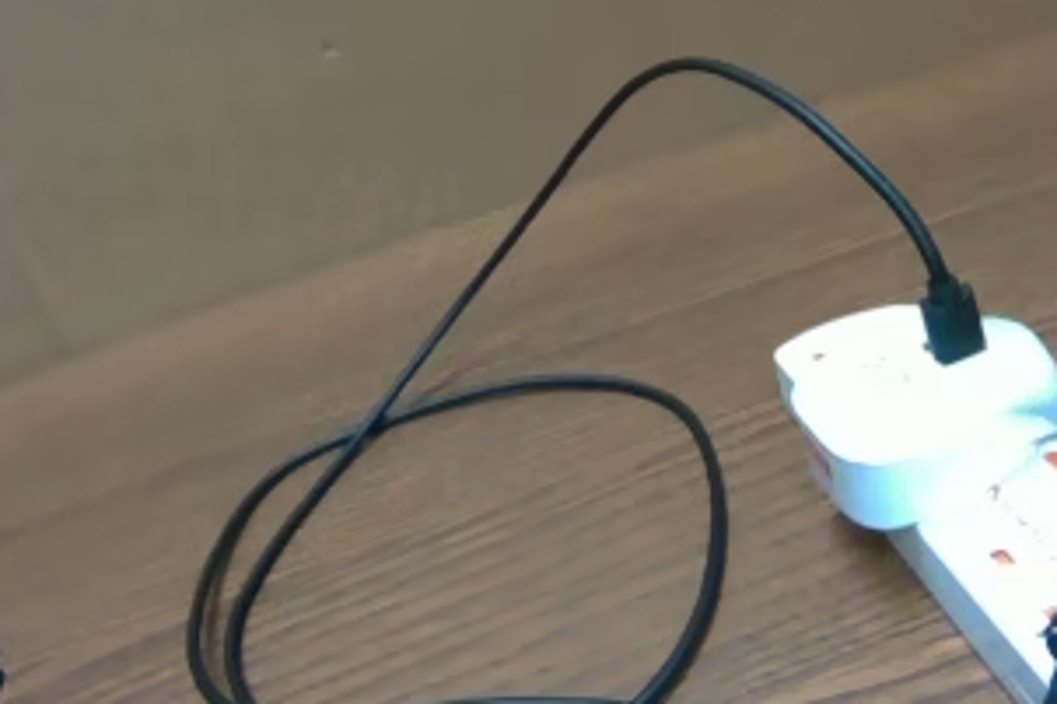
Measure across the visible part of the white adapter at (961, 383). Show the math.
Actual size ≈ 6.8 cm
Edges: (813, 449), (1044, 348)
Apparent size = √((1044 - 813)² + (449 - 348)²) = 252 px
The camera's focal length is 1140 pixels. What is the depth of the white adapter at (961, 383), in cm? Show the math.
Depth = focal length × actual size / apparent size = 1140 × 6.8 / 252 = 30.8 cm
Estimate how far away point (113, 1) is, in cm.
57.2
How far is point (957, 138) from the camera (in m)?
0.551
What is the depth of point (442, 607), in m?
0.368
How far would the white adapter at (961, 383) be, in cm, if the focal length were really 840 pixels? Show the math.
Depth = focal length × actual size / apparent size = 840 × 6.8 / 252 = 22.7 cm
